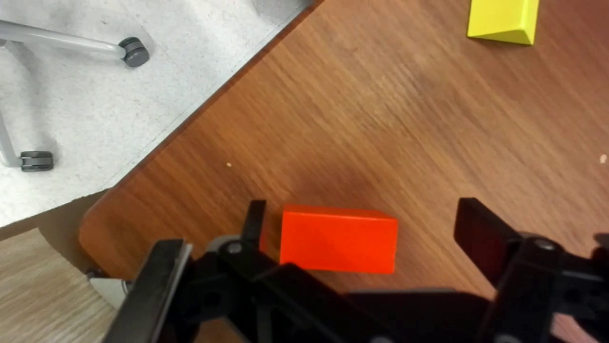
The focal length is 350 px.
Along the viewing direction, how far away is the spot at (355,225)? Approximately 17.7 cm.
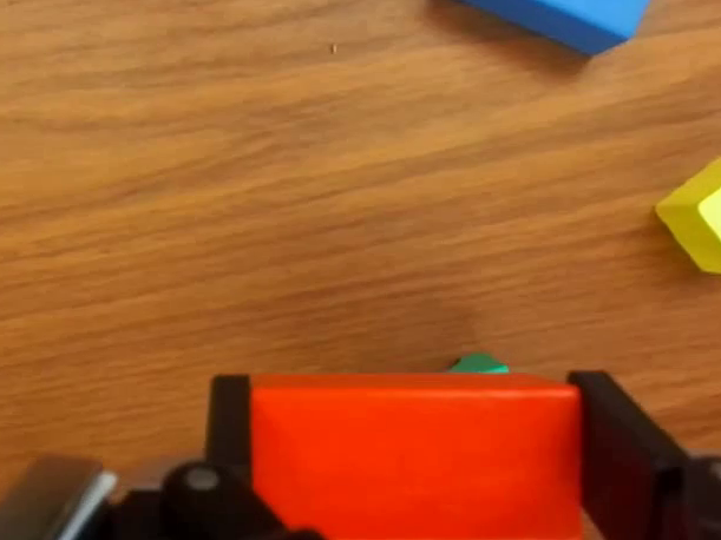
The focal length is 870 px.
Along the viewing direction, how far away is the spot at (484,519)? Approximately 16.1 cm.
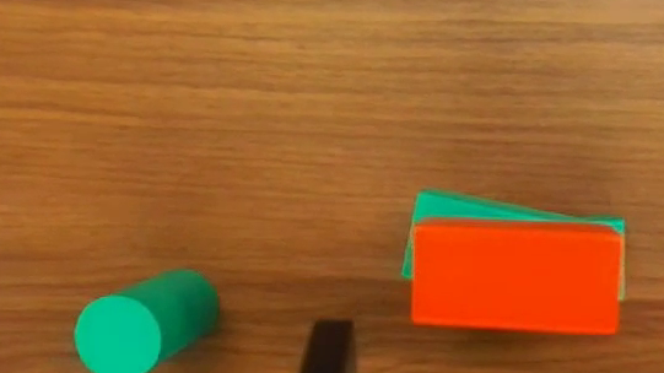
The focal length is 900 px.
Along the viewing direction, how far away is the spot at (169,306)? Approximately 32.7 cm.
